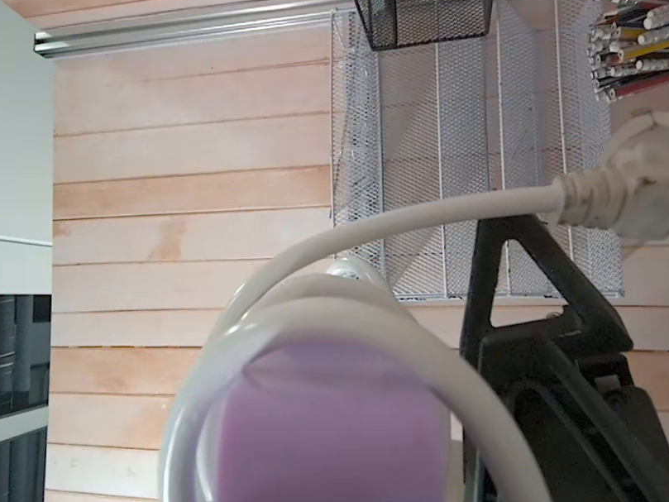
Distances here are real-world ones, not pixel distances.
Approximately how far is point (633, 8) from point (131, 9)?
0.68m

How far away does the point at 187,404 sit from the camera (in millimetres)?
108

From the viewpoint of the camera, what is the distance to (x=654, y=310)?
0.66 meters

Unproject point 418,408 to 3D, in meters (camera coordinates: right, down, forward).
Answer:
(0.012, 0.022, 0.085)

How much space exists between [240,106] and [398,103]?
252 mm

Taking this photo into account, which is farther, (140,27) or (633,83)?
(140,27)

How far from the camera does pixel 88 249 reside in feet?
2.81

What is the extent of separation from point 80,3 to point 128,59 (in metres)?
0.10

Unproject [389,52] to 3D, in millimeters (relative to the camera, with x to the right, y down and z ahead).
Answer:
(67, -230, 674)

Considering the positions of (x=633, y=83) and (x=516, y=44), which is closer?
(x=633, y=83)

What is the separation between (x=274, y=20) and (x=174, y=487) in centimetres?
74.4

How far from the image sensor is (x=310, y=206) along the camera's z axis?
2.526 feet

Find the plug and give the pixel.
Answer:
(666, 176)

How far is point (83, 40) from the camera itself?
0.84 metres

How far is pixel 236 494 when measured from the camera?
0.08 metres

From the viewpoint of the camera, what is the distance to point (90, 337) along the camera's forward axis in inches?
33.48

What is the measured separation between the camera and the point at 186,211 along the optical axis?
816 millimetres
